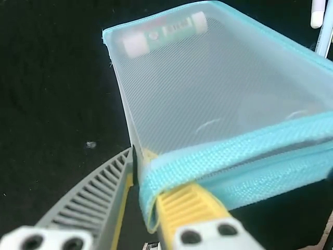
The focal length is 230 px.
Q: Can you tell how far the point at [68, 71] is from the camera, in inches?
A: Close to 12.7 in.
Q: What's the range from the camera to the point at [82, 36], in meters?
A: That's 0.323 m.
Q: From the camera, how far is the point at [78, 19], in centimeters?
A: It's roughly 32.5 cm from the lens.
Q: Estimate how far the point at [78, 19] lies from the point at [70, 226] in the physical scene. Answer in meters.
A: The distance is about 0.315 m.
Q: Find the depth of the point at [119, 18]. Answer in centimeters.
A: Estimated at 31.8 cm.
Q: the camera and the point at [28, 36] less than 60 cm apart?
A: yes
